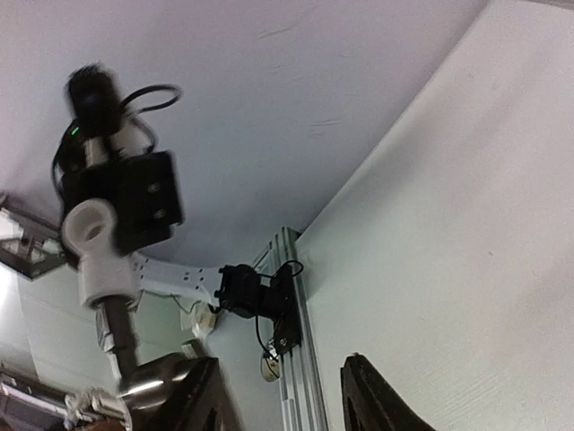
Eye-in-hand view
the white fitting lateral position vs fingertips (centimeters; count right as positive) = -10.2
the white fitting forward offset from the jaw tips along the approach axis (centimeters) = 6.3
